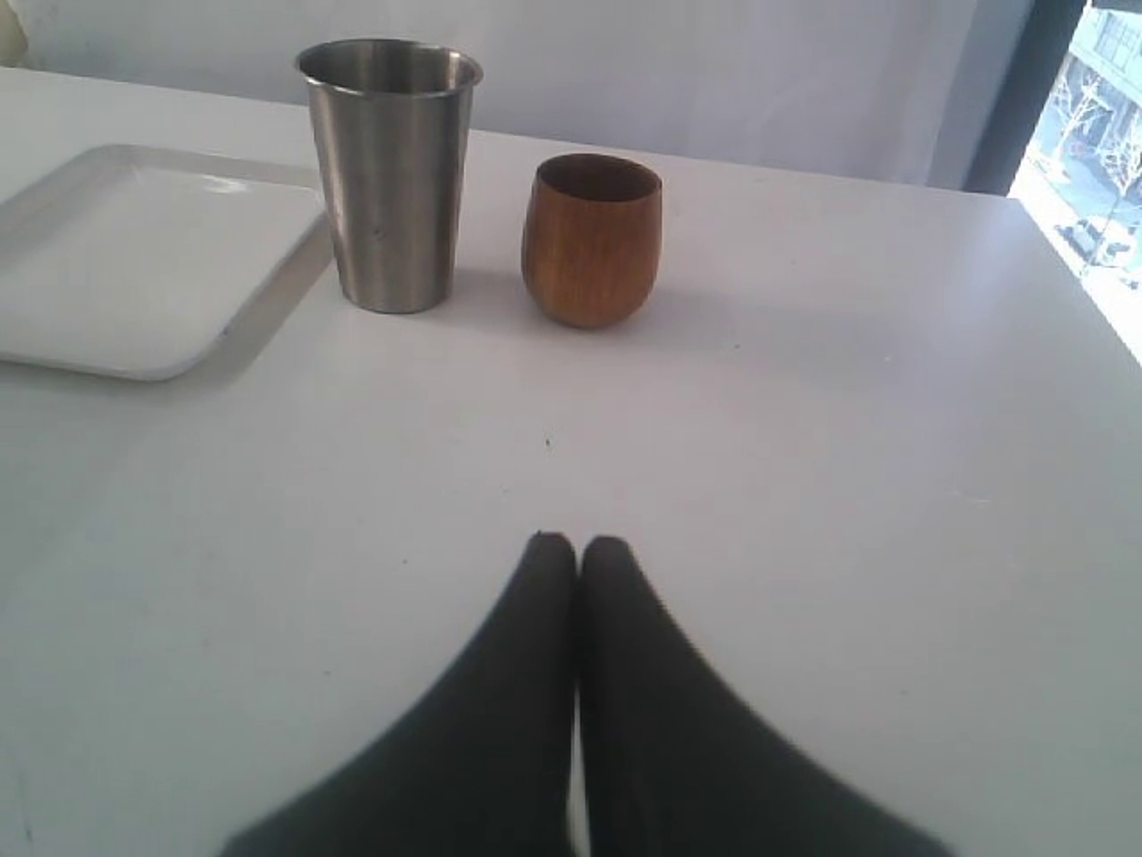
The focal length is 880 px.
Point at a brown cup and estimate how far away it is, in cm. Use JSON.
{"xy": [593, 232], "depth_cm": 44.7}
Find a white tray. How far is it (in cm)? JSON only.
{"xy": [136, 249], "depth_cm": 52.5}
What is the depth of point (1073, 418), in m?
0.46
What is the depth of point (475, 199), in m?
0.64
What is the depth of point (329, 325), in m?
0.48
